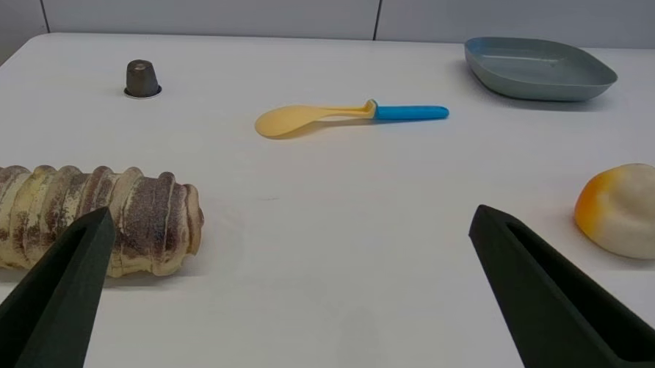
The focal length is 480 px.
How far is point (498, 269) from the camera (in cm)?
10.8
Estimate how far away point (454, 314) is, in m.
0.252
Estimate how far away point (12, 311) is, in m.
0.082
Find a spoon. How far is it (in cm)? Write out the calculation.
Location: (283, 120)
Endpoints: (254, 124), (421, 105)
Span in pixels = √((421 − 254)² + (124 − 105)²) = 168 px
Physical span ≈ 15.1 cm
Distance from the camera = focal length × physical span / span in pixels = 480 × 15.1 / 168 = 43.1 cm
